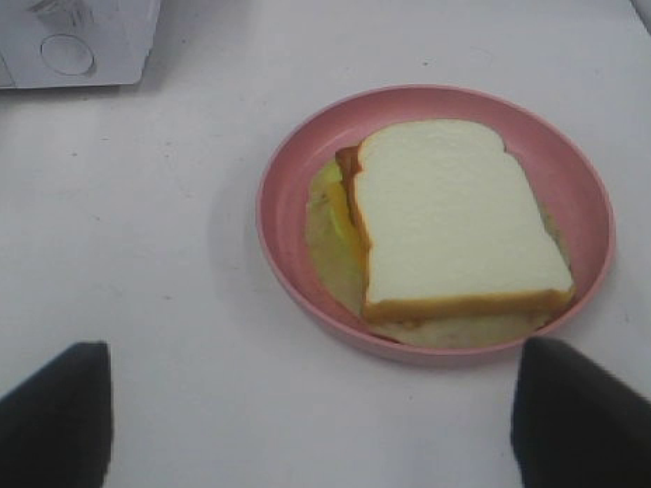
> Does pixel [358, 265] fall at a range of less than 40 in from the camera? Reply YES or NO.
YES
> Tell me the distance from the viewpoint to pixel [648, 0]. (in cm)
The depth is 57.6 cm.
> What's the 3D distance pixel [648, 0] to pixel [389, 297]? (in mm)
It comes to 389 mm.
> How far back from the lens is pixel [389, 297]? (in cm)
Depth: 36.2 cm.
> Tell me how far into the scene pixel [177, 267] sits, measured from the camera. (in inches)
I'd estimate 17.1 in.
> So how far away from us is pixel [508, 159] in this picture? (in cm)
Its depth is about 41.8 cm.
